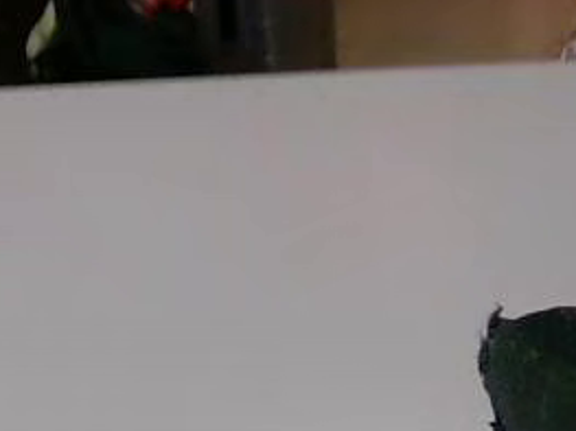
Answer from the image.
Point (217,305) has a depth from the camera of 37.3cm.
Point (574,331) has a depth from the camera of 9.0cm.
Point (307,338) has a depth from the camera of 34.9cm.
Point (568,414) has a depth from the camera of 8.8cm.
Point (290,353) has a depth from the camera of 34.1cm.
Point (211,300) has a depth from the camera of 37.7cm.
